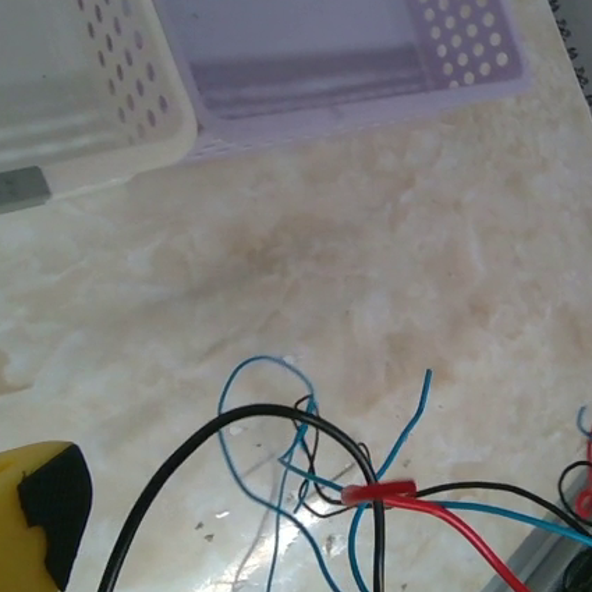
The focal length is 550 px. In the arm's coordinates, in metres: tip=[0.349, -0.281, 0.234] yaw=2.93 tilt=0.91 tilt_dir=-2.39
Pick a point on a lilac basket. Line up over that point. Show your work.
Lilac basket: at (305, 35)
Going straight down, the gripper lands at: (92, 433)
Error right in the picture ≈ 0.103 m
Error up in the picture ≈ 0.262 m
Picture right, in the arm's axes = (cos(yaw), sin(yaw)) = (cos(2.93), sin(2.93)) = (-0.978, 0.210)
Picture up, in the arm's axes = (-sin(yaw), cos(yaw)) = (-0.210, -0.978)
Move = error right × picture right + error up × picture up = 0.103 × (-0.978, 0.210) + 0.262 × (-0.210, -0.978) = (-0.156, -0.235) m
Target = tip + move = (0.349, -0.281) + (-0.156, -0.235) = (0.193, -0.516) m
Distance to move = √((-0.156)² + (-0.235)²) = 0.282 m
Lined up to begin with (within 0.02 m)? 0.282 ≥ 0.02, so no
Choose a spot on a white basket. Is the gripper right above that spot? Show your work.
White basket: at (49, 73)
Going straight down, the gripper lands at: (92, 433)
Error right in the picture ≈ -0.042 m
Error up in the picture ≈ 0.177 m
Picture right, in the arm's axes = (cos(yaw), sin(yaw)) = (cos(2.93), sin(2.93)) = (-0.978, 0.210)
Picture up, in the arm's axes = (-sin(yaw), cos(yaw)) = (-0.210, -0.978)
Move = error right × picture right + error up × picture up = -0.042 × (-0.978, 0.210) + 0.177 × (-0.210, -0.978) = (0.004, -0.182) m
Target = tip + move = (0.349, -0.281) + (0.004, -0.182) = (0.353, -0.463) m
Distance to move = √(0.004² + (-0.182)²) = 0.182 m
Lined up (within 0.02 m)? 0.182 ≥ 0.02, so no
